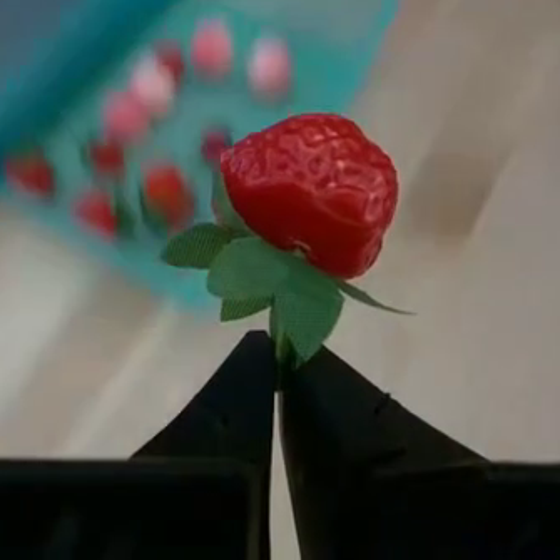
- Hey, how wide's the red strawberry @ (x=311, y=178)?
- about 0.032 m
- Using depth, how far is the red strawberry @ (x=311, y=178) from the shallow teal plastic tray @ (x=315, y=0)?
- about 0.368 m
